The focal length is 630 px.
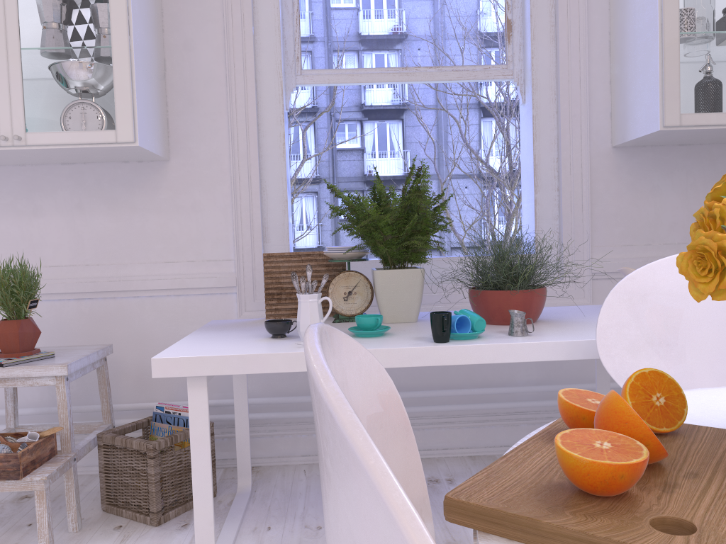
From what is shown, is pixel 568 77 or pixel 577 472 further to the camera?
pixel 568 77

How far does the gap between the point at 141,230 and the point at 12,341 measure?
0.68 meters

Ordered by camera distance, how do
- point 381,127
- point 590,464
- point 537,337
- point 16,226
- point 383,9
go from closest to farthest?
point 590,464 → point 537,337 → point 16,226 → point 383,9 → point 381,127

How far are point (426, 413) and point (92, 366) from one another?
130 centimetres

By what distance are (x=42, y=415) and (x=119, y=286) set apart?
617 mm

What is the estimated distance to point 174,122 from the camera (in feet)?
8.22

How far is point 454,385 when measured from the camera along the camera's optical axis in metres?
2.60

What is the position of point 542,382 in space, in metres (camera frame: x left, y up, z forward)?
(-0.75, -0.46, 2.62)

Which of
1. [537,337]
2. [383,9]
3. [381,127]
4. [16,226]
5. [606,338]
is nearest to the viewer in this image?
[606,338]

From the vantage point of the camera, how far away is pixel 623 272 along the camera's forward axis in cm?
200

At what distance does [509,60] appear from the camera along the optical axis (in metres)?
2.68

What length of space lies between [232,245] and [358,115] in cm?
360

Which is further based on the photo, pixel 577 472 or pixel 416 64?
pixel 416 64

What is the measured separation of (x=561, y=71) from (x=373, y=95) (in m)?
3.46

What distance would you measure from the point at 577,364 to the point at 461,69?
1.34 m

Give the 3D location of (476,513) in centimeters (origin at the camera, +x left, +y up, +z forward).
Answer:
(-10, -21, 56)

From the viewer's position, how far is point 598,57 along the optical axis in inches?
101

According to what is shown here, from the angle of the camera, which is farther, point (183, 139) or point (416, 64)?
point (416, 64)

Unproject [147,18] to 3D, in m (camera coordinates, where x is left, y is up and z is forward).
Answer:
(0.78, 0.92, 2.28)

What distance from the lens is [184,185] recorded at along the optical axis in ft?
8.27

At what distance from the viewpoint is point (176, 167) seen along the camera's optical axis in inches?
99.0

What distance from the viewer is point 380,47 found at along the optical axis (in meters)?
2.67

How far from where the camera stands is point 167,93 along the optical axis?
2.50 m
